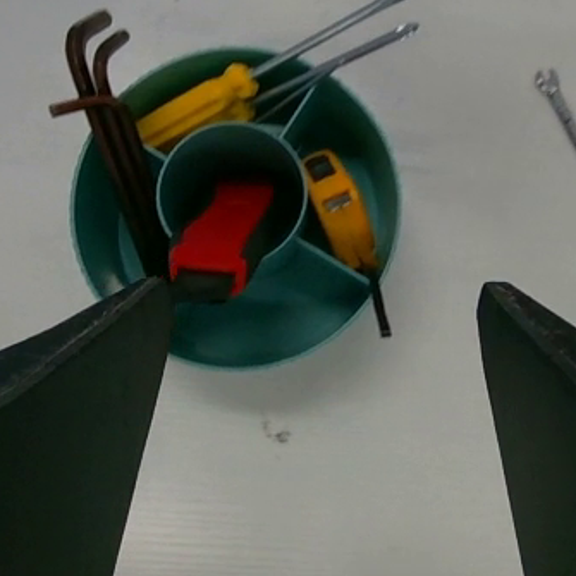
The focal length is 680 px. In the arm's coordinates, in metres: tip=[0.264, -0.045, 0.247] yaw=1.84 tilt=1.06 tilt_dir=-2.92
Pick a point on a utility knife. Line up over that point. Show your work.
Utility knife: at (224, 232)
Spot straight below the gripper: (308, 316)
Gap right in the picture ≈ -0.034 m
Gap up in the picture ≈ 0.028 m
Picture right, in the arm's axes = (cos(yaw), sin(yaw)) = (cos(1.84), sin(1.84)) = (-0.266, 0.964)
Picture up, in the arm's axes = (-sin(yaw), cos(yaw)) = (-0.964, -0.266)
Move = gap right × picture right + gap up × picture up = -0.034 × (-0.266, 0.964) + 0.028 × (-0.964, -0.266) = (-0.018, -0.040) m
Target = tip + move = (0.264, -0.045) + (-0.018, -0.040) = (0.246, -0.085) m
Distance to move = √((-0.018)² + (-0.040)²) = 0.044 m
Already lined up (within 0.02 m)? 0.044 ≥ 0.02, so no
